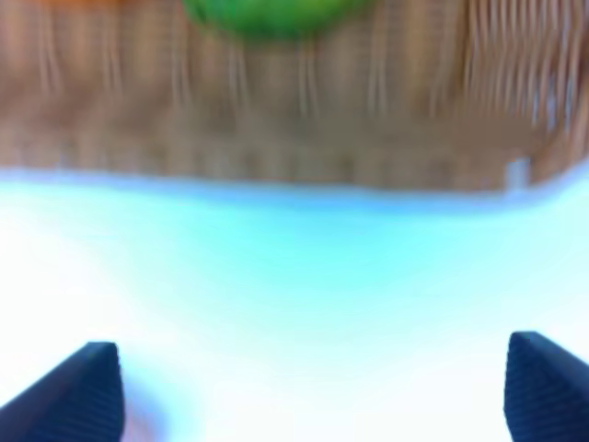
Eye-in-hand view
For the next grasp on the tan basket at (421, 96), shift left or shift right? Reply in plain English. With the gripper as reference, the tan basket at (421, 96) sits to the right.
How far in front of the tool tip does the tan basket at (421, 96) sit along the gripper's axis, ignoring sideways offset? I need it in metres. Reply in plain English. Only counting the approach direction, the tan basket at (421, 96) is forward of the fingertip plane by 0.131 metres.
